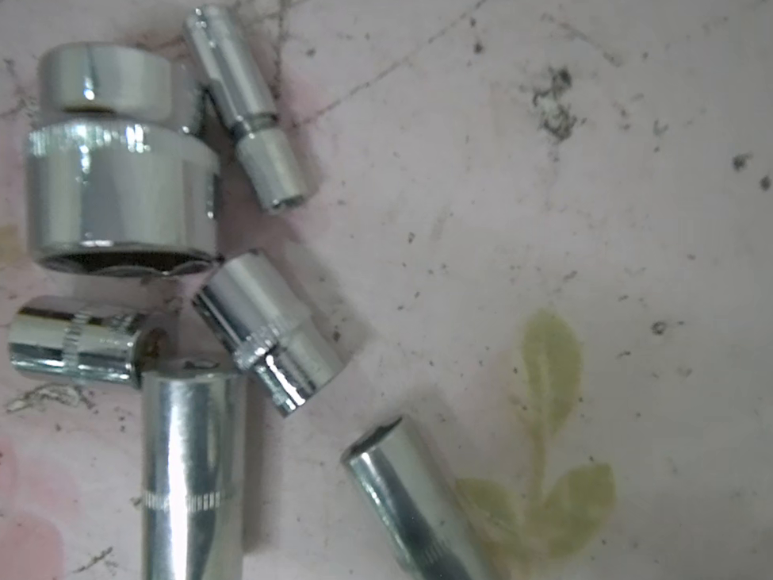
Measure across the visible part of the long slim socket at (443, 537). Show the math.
Real size ≈ 1.6 cm
Opposite edges: (399, 562), (470, 523)
Apparent size = √((470 - 399)² + (562 - 523)²) = 81 px
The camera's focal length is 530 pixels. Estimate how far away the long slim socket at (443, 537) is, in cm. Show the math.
Depth = focal length · real size / apparent size = 530 · 1.6 / 81 = 10.5 cm
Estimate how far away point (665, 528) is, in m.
0.118
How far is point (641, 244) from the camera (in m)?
0.111
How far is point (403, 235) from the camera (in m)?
0.114
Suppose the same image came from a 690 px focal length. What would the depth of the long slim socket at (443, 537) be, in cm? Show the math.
Depth = focal length · real size / apparent size = 690 · 1.6 / 81 = 13.6 cm
